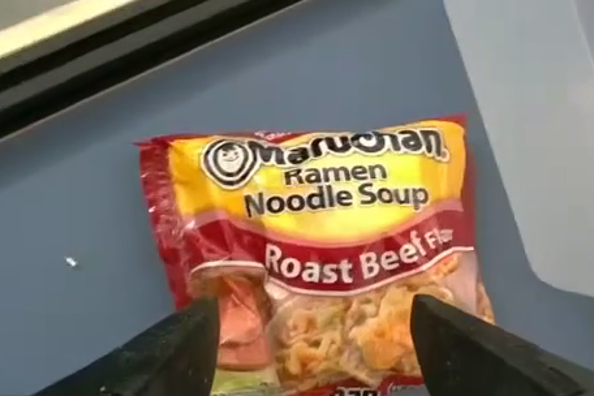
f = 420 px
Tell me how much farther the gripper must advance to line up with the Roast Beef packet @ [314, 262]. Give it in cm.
In the pointing direction, the distance still to close between the jaws and the Roast Beef packet @ [314, 262] is 3.5 cm.
